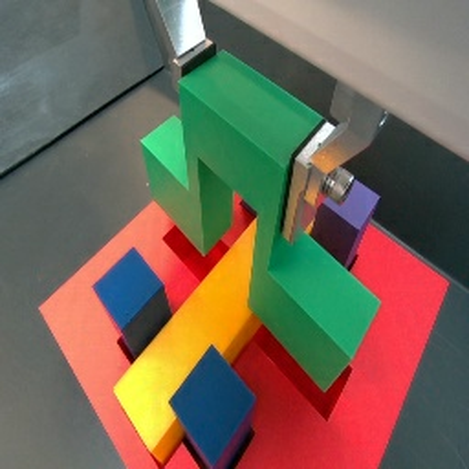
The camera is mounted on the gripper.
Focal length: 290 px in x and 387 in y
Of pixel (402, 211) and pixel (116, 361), pixel (116, 361) is higher.
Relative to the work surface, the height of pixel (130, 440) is 5.3cm.
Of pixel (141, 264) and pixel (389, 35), pixel (389, 35) is higher.
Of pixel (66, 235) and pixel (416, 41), pixel (66, 235) is lower.
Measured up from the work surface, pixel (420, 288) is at 5.4cm.
